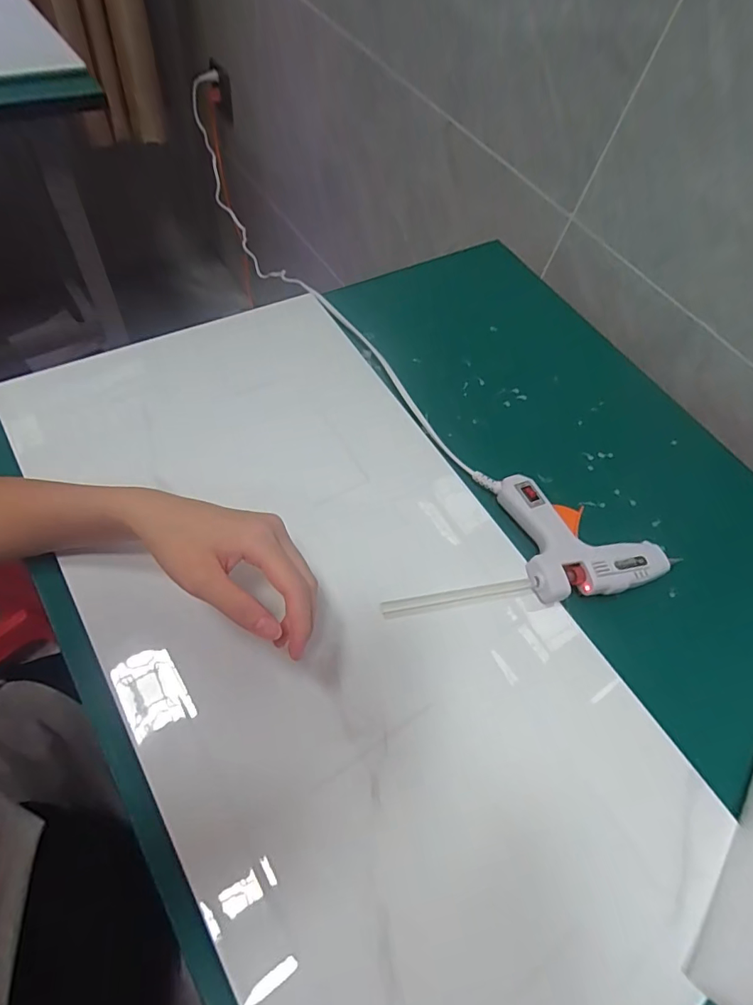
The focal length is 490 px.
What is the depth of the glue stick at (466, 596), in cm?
35.5
